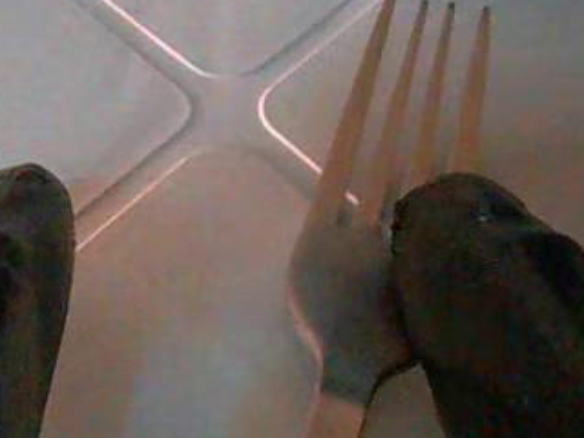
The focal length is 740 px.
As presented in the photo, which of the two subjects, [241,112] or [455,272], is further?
[241,112]

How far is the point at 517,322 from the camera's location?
7.5cm

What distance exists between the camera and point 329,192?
0.112 meters

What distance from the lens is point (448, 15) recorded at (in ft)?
0.465

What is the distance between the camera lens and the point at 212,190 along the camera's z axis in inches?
4.58

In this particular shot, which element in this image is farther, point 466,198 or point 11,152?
point 11,152

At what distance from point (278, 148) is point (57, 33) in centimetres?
5.3

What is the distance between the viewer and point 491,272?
0.080 m

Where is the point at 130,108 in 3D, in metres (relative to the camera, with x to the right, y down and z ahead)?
(-0.028, -0.019, 0.127)

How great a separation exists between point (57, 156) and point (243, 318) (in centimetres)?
4.4

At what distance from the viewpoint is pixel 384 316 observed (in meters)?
0.105

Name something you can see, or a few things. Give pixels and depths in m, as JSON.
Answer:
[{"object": "fork", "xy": [382, 225], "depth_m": 0.111}]

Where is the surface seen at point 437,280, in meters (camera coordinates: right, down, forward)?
(0.017, 0.007, 0.092)

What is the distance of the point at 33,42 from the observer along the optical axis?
13.7 centimetres

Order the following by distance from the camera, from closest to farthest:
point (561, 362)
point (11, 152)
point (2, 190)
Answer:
point (561, 362)
point (2, 190)
point (11, 152)

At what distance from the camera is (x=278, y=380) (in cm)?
9.9

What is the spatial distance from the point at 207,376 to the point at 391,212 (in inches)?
1.40

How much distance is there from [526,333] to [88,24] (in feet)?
0.339
